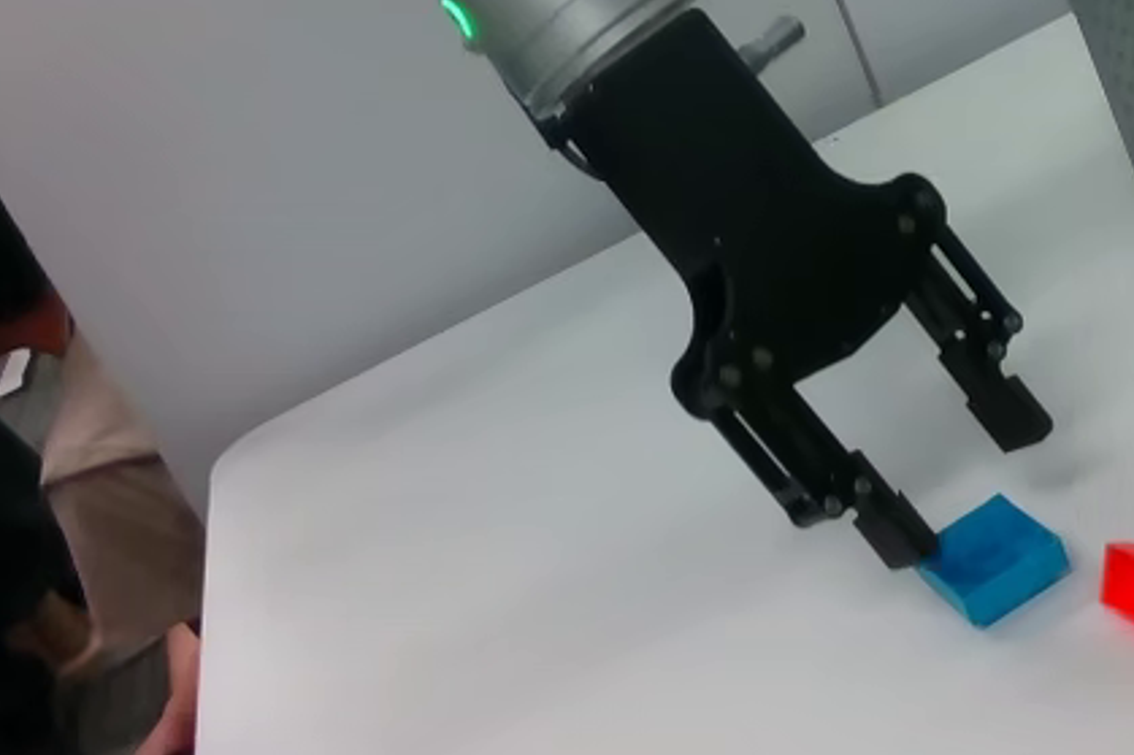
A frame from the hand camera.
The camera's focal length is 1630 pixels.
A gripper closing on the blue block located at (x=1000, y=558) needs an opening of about 0.033 metres.
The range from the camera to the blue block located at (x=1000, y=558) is 0.446 metres.
